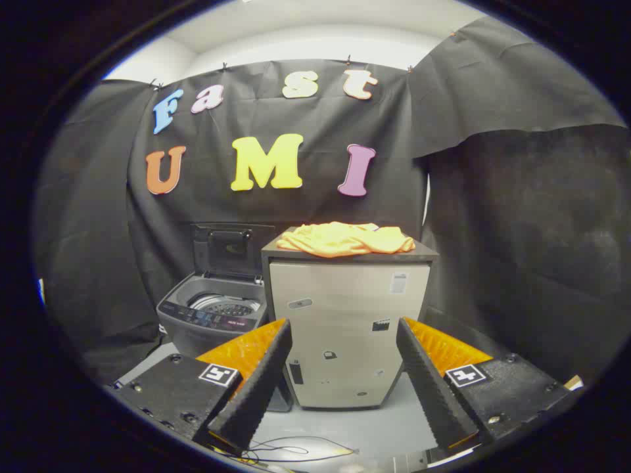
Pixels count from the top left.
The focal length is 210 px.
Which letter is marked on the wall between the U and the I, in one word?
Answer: M
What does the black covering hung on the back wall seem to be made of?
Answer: It seems to be made of fabric.
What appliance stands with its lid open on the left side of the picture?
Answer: a washing machine
The small grey top-loading washing machine at (211, 315): less than 310 mm from camera? True or false?
Answer: false
what is distance of the tall beige cabinet at (346, 328) to the camera
Use millimeters.
Answer: 449
